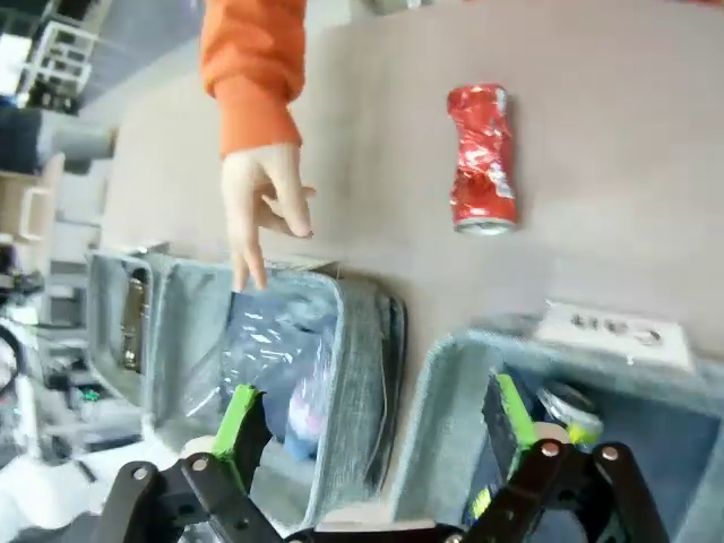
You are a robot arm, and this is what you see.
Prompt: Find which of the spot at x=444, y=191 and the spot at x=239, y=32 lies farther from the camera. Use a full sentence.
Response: Given the spot at x=444, y=191 and the spot at x=239, y=32, the farther one from the lens is the spot at x=444, y=191.

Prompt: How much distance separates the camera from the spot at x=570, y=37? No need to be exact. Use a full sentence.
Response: The picture puts the spot at x=570, y=37 at a depth of 0.29 m.

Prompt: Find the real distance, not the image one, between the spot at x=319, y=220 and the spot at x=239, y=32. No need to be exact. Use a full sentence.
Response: The spot at x=319, y=220 and the spot at x=239, y=32 sit about 0.21 m from each other.

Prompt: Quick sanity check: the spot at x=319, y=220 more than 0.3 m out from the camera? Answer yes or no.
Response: Yes.

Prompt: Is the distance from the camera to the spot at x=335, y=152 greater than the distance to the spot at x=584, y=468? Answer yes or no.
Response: Yes.

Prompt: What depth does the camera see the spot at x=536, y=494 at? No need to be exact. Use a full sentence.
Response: The spot at x=536, y=494 has a depth from the camera of 0.08 m.

